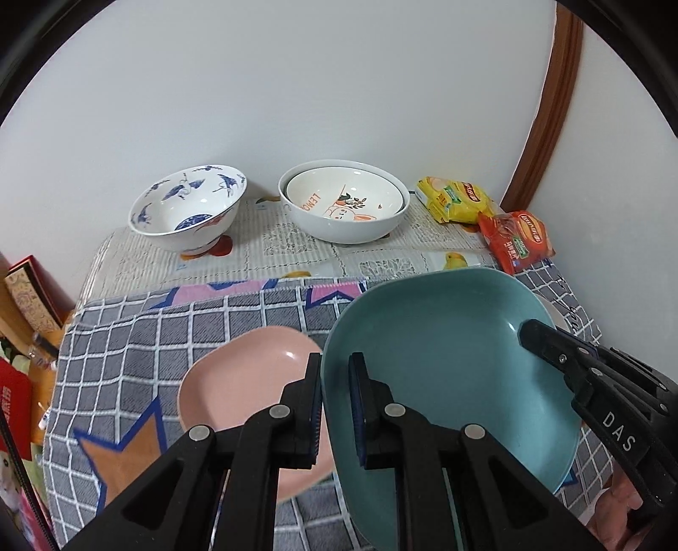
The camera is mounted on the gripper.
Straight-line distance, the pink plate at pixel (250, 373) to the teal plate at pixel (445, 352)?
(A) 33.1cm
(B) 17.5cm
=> (B) 17.5cm
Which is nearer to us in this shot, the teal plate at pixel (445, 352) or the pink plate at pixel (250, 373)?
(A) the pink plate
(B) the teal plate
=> (B) the teal plate
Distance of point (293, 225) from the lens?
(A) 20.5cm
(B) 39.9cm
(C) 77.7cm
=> (B) 39.9cm
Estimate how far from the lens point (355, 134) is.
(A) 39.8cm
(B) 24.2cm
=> (A) 39.8cm
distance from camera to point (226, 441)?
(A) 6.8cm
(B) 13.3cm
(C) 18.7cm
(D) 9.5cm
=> (A) 6.8cm
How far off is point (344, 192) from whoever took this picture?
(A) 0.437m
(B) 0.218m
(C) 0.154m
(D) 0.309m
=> (A) 0.437m
